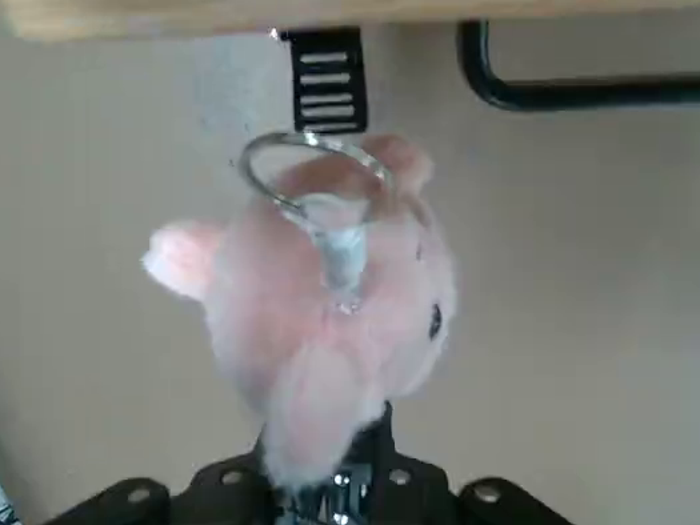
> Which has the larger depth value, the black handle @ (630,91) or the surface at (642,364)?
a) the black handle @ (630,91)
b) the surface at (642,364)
b)
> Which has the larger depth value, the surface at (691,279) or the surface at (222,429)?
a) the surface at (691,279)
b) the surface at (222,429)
b)
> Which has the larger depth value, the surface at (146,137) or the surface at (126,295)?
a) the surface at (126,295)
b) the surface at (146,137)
a)
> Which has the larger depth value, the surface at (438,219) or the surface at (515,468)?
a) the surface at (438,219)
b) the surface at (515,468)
b)
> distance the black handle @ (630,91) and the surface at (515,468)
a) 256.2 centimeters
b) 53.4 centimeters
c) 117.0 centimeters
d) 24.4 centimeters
b)
